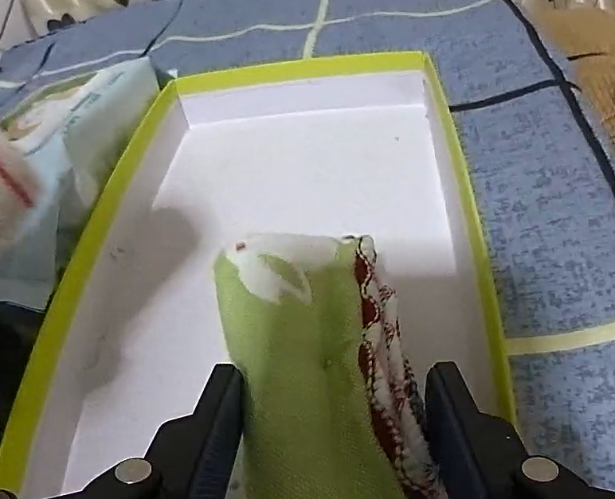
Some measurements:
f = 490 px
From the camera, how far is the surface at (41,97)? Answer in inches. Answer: 9.2
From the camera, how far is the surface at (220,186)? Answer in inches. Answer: 9.8
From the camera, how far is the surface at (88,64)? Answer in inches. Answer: 17.2
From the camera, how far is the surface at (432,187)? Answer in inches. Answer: 8.8
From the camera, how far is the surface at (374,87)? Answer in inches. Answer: 10.5
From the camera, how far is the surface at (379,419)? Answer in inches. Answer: 4.2
